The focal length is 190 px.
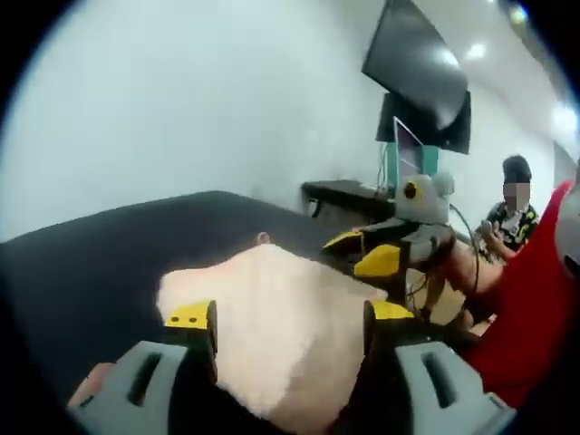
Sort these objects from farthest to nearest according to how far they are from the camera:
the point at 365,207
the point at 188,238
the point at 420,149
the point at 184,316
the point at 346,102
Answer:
1. the point at 346,102
2. the point at 365,207
3. the point at 420,149
4. the point at 188,238
5. the point at 184,316

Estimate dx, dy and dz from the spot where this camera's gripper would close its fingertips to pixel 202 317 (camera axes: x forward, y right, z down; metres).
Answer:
(-0.043, -0.045, 0.001)

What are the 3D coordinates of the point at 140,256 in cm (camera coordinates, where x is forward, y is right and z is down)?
(22.6, -23.9, 5.9)

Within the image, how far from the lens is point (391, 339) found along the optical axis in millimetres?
66

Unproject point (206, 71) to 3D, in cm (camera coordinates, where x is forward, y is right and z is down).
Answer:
(46.7, -30.3, -51.0)

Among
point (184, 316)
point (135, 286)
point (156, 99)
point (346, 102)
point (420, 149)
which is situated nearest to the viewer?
point (184, 316)

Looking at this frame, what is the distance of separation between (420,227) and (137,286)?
0.371m

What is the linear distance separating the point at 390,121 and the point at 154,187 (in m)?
1.110

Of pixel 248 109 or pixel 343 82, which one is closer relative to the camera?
pixel 248 109

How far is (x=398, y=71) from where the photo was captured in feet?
1.046

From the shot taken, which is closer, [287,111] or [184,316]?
[184,316]

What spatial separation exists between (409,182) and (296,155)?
91.1 cm

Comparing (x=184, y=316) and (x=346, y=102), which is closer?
(x=184, y=316)

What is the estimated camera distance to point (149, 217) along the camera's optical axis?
364 millimetres

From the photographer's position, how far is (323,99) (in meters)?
1.078

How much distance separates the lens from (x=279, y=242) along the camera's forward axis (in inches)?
13.97

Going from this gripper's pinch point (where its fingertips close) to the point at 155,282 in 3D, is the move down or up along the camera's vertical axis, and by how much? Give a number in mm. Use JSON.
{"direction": "down", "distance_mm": 31}

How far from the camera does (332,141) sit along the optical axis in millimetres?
1337

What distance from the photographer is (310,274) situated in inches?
8.11

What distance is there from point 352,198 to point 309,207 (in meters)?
0.317

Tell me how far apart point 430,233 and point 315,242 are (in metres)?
0.228

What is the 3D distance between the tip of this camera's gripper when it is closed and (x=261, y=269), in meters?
0.083

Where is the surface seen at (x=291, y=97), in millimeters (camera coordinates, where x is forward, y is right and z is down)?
(853, -11, -625)

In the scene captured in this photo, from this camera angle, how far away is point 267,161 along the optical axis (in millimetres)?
900

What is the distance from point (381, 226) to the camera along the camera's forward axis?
24.9 centimetres

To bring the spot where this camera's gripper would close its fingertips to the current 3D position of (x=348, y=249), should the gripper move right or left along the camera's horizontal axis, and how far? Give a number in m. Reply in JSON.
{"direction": "right", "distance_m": 0.073}

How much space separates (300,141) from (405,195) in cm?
91.9
